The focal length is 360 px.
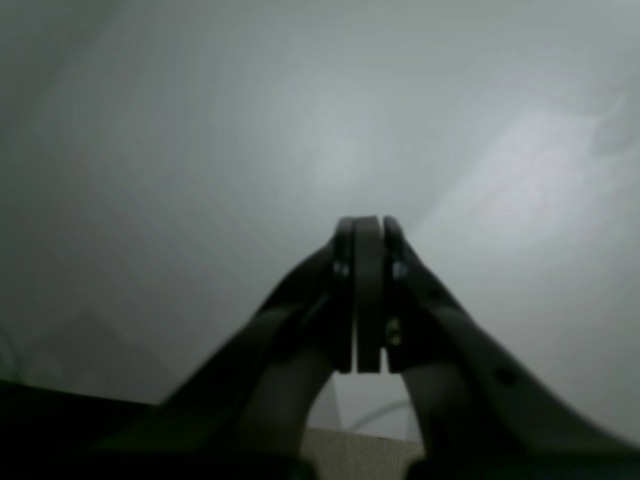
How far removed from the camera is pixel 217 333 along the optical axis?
24.8cm

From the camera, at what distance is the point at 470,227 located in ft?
0.661

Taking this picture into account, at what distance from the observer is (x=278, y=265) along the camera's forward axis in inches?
9.32

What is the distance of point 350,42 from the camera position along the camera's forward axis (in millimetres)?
232

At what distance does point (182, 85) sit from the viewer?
0.269m

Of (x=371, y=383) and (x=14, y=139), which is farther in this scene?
(x=14, y=139)

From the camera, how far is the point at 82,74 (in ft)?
0.979

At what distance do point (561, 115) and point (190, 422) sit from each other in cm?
22.8

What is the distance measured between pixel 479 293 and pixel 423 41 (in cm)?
15.7

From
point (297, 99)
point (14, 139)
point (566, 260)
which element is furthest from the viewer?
point (14, 139)

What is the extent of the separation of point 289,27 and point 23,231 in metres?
0.252

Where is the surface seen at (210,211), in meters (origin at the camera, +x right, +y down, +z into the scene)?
(-0.073, -0.019, 0.255)

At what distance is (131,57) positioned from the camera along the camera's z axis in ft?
0.935

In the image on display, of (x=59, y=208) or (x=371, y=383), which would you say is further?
(x=59, y=208)

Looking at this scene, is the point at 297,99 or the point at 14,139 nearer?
the point at 297,99

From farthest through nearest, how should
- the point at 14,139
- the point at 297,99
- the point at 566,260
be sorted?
the point at 14,139, the point at 297,99, the point at 566,260

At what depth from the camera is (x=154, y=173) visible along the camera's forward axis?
0.271m

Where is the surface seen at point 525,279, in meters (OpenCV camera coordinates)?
(0.116, 0.022, 0.191)

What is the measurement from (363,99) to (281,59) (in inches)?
2.56

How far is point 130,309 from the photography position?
270 mm

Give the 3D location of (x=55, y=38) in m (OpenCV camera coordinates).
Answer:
(-0.206, -0.159, 0.309)

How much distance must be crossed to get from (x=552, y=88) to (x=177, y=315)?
0.901 ft

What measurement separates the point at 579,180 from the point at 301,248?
0.167 meters
